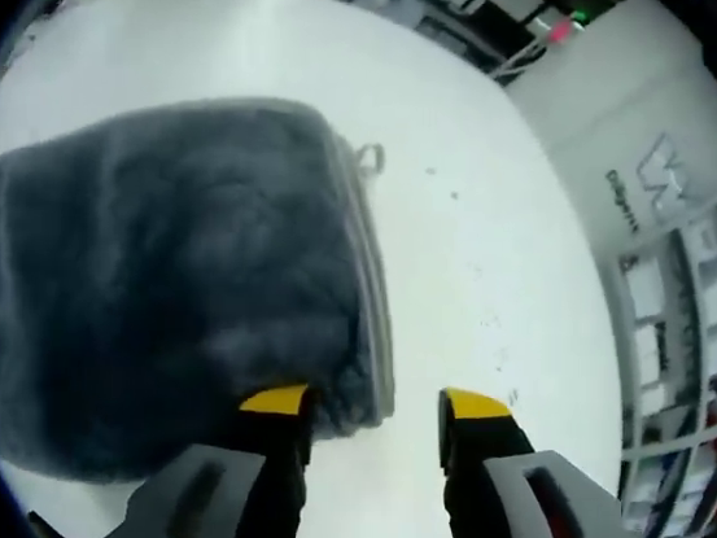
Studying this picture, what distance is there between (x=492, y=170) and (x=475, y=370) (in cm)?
27.3

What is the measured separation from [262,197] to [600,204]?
234.5cm

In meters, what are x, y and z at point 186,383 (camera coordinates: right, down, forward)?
(-0.068, 0.045, 0.086)

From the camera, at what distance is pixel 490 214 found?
28.3 centimetres

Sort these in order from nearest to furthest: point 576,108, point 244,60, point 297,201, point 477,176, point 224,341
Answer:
point 224,341 → point 297,201 → point 244,60 → point 477,176 → point 576,108

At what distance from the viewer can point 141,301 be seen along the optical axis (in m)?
0.086

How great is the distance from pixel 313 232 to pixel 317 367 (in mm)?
59

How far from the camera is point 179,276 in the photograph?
0.095 meters

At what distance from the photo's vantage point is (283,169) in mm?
125

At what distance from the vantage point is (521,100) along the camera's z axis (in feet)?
5.636

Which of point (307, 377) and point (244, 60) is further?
point (244, 60)

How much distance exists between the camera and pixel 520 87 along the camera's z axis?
5.503 feet

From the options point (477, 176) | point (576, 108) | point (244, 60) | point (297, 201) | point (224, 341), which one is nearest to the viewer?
point (224, 341)

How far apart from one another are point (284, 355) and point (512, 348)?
218 millimetres

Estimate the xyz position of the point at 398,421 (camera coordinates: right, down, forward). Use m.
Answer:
(0.024, 0.094, 0.149)

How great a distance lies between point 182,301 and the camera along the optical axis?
9.3 centimetres

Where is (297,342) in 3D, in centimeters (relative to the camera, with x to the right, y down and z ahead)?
(-2.5, 3.0, 10.9)

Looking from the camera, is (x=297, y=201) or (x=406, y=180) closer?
(x=297, y=201)

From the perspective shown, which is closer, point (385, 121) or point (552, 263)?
point (385, 121)

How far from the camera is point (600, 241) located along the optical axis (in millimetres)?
1508

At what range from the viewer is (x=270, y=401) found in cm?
8.9

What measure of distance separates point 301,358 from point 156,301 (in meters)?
0.065

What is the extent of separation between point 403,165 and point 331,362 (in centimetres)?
18.6
